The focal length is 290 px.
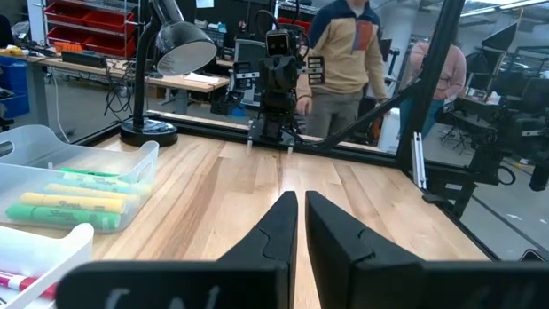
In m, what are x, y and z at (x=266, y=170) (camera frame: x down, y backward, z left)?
(0.035, -0.621, 0.017)

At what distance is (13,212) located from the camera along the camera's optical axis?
0.342 m

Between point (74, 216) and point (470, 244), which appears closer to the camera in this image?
point (74, 216)

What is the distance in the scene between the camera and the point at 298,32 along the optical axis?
63.3 centimetres

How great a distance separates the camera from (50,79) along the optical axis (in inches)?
106.63

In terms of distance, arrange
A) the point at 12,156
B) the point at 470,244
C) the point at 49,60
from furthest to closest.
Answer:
1. the point at 49,60
2. the point at 470,244
3. the point at 12,156

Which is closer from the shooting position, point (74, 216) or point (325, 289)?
point (325, 289)

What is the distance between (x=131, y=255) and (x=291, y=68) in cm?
41.4

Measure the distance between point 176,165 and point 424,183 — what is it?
1.881ft

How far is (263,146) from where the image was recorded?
773 millimetres

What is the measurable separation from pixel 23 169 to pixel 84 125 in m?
3.090

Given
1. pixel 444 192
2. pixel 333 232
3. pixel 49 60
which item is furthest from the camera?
pixel 49 60

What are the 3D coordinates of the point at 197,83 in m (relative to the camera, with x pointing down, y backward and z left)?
(-0.547, -2.231, 0.599)

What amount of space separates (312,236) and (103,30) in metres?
4.663

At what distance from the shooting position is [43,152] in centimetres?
44.6

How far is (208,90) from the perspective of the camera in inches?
85.69

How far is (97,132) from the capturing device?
2.036 ft

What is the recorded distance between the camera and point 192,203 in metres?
0.455

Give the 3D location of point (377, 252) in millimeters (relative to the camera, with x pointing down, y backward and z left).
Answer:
(21, -61, -22)

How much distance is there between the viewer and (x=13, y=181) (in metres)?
0.325

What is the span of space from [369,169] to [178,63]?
1.710 feet

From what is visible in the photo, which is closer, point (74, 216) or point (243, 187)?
point (74, 216)

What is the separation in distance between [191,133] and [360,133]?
1.590 feet
